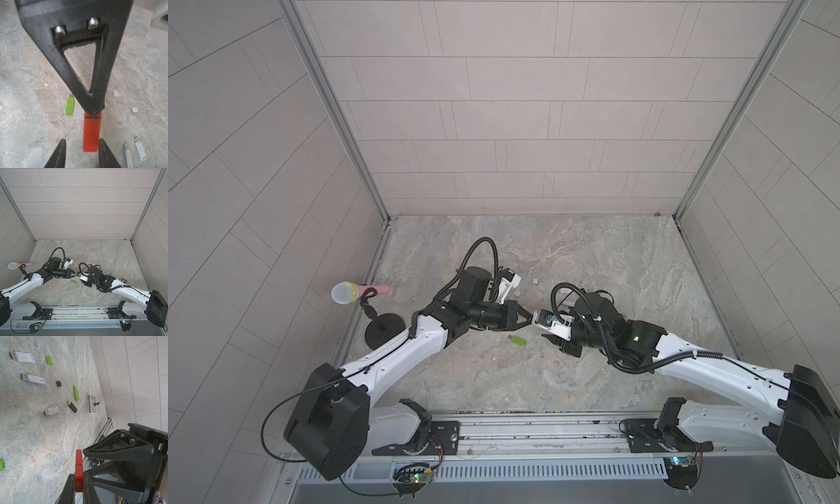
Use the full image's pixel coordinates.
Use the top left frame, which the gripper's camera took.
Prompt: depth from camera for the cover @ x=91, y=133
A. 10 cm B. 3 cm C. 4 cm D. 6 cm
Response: A. 10 cm

